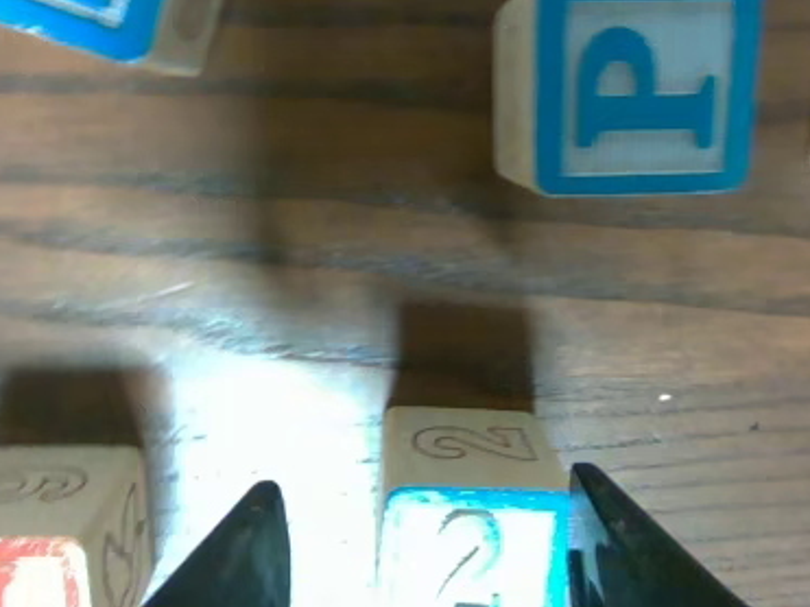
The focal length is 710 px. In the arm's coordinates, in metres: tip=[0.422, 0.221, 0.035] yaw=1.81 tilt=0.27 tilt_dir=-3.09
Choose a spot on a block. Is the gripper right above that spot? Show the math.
Block: pixel (627, 42)
Where the gripper would land: (405, 500)
Offset right in the image: about 0.029 m
Offset up in the image: about 0.066 m
Image right, in the arm's axes = (cos(yaw), sin(yaw)) = (cos(1.81), sin(1.81)) = (-0.237, 0.972)
Image up, in the arm's axes = (-sin(yaw), cos(yaw)) = (-0.972, -0.237)
Move = offset right * image right + offset up * image up = 0.029 * (-0.237, 0.972) + 0.066 * (-0.972, -0.237) = (-0.071, 0.013) m
Goal = tip + move = (0.422, 0.221) + (-0.071, 0.013) = (0.351, 0.234) m
Length of the move = sqrt((-0.071)^2 + 0.013^2) = 0.072 m
Lined up (within 0.02 m)? 0.072 >= 0.02, so no
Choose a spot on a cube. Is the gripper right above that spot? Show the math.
Cube: pixel (16, 564)
Where the gripper would land: (405, 500)
Offset right in the image: about -0.058 m
Offset up in the image: about -0.010 m
Image right, in the arm's axes = (cos(yaw), sin(yaw)) = (cos(1.81), sin(1.81)) = (-0.237, 0.972)
Image up, in the arm's axes = (-sin(yaw), cos(yaw)) = (-0.972, -0.237)
Move = offset right * image right + offset up * image up = -0.058 * (-0.237, 0.972) + (-0.010) * (-0.972, -0.237) = (0.023, -0.054) m
Goal = tip + move = (0.422, 0.221) + (0.023, -0.054) = (0.445, 0.167) m
Length of the move = sqrt(0.023^2 + (-0.054)^2) = 0.059 m
Lined up (within 0.02 m)? 0.059 >= 0.02, so no
